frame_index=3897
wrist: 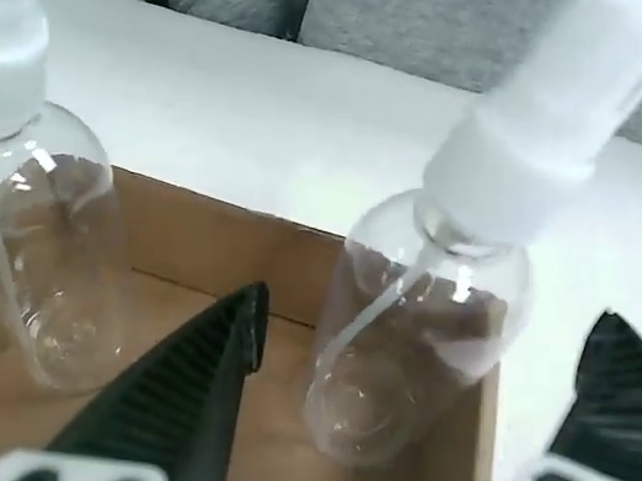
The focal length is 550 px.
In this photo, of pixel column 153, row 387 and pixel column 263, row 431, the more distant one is pixel column 263, row 431.
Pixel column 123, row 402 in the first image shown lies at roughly 0.091 metres from the camera.
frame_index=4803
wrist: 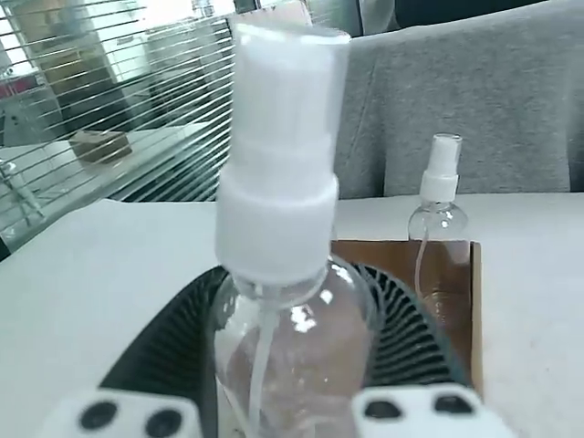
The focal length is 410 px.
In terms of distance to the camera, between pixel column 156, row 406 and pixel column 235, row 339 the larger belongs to pixel column 235, row 339.
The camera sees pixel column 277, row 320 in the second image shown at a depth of 0.100 metres.
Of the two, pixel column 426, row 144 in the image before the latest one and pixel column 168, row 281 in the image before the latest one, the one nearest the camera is pixel column 168, row 281 in the image before the latest one.
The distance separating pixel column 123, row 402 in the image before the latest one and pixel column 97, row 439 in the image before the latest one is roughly 0.009 metres.
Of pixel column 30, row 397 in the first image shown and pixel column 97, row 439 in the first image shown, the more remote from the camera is pixel column 30, row 397 in the first image shown.
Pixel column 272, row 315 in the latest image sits 0.100 metres from the camera.
